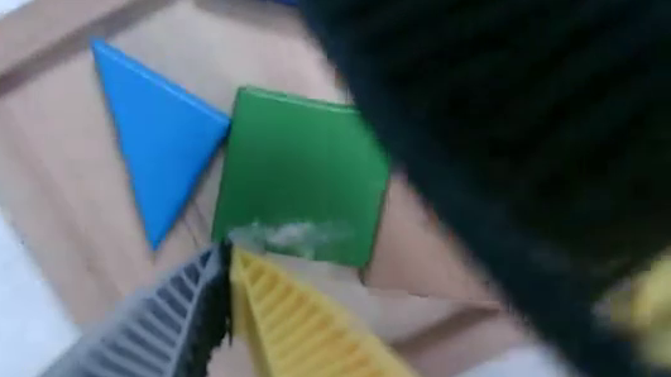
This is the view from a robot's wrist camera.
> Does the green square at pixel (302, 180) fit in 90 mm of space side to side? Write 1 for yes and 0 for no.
1
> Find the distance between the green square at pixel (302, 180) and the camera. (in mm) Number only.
131
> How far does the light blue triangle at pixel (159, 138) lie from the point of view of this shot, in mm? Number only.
129
